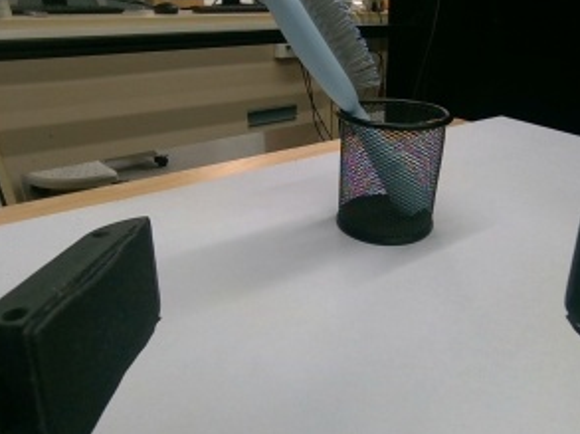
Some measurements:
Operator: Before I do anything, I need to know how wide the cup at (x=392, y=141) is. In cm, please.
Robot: 7.5 cm
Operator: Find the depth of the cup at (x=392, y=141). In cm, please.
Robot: 30.6 cm
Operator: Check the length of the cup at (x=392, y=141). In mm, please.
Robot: 126 mm
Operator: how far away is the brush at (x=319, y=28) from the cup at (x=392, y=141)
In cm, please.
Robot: 9.1 cm
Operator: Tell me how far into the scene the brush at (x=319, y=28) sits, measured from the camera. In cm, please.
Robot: 27.4 cm
